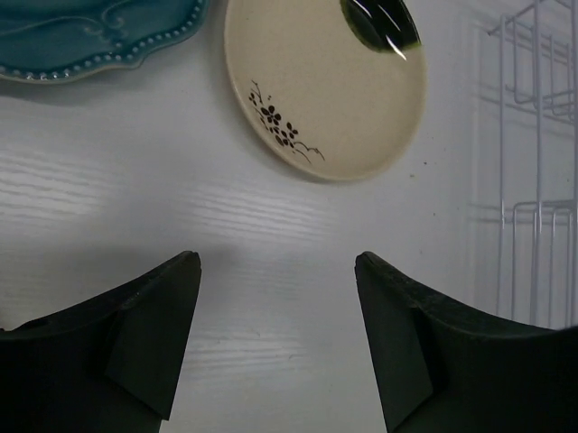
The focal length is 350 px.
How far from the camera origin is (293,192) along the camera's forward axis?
224mm

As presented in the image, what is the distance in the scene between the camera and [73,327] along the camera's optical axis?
2.91 inches

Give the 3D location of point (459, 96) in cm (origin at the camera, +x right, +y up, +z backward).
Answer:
(14.1, 10.5, -29.5)

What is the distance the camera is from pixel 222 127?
20.3cm

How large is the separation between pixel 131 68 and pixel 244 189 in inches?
3.32

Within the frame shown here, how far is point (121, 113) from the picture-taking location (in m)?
0.179

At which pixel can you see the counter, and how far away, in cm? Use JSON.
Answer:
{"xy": [136, 199], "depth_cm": 18.3}

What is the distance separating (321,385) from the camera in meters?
0.233

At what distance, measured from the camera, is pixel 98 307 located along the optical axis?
0.089 m

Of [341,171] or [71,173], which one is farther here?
[341,171]

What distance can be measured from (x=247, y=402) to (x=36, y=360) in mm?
175

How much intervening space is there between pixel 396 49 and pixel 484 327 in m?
0.241

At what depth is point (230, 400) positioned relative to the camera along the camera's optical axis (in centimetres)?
20.5

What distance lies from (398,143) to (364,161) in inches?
1.41

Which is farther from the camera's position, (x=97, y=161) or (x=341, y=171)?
(x=341, y=171)

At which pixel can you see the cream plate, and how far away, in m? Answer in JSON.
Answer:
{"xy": [325, 90], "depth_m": 0.235}

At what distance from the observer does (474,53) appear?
0.305 metres

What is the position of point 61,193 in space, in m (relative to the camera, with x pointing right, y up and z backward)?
(-0.110, 0.014, -0.167)

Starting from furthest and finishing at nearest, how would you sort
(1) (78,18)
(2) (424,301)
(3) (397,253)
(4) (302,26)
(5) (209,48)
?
(3) (397,253)
(4) (302,26)
(5) (209,48)
(1) (78,18)
(2) (424,301)
